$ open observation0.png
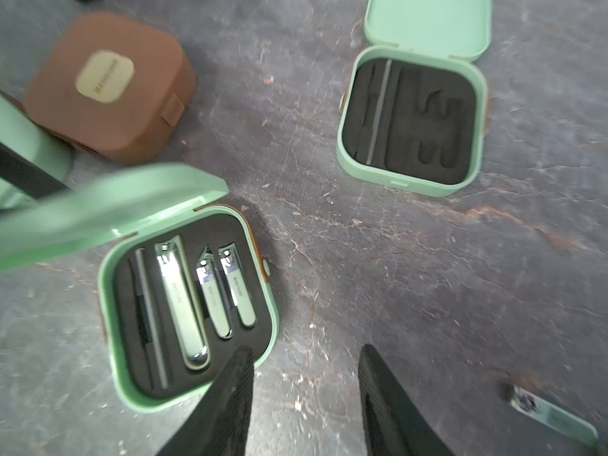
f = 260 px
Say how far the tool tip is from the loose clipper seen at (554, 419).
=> around 19.1cm
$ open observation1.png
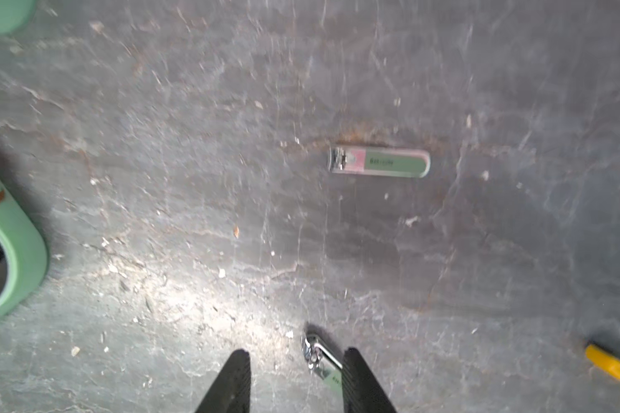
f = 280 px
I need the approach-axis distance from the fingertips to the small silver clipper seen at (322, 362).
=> around 5.3cm
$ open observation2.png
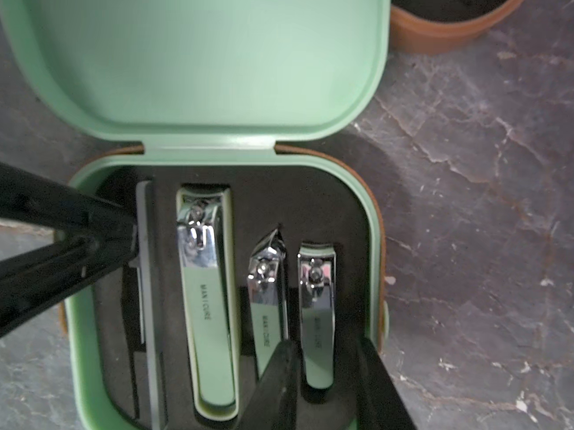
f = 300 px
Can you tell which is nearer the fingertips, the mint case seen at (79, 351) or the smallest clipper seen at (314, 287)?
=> the smallest clipper
